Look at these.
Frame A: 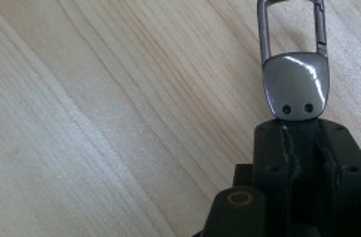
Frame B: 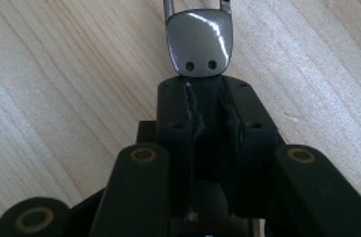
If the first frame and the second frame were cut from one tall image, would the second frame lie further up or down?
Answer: down
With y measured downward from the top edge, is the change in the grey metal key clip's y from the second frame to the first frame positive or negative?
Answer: positive
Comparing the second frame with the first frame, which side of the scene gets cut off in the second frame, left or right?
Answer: left
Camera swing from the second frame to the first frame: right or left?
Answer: left
